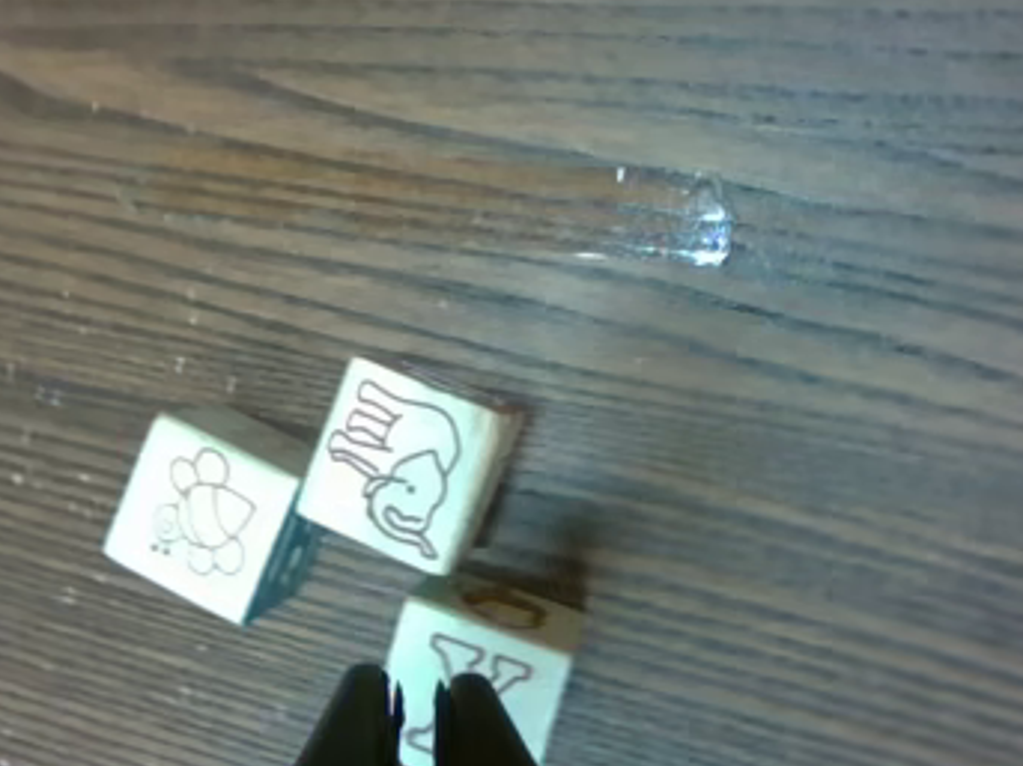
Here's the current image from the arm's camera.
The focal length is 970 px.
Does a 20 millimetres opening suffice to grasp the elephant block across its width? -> Nope
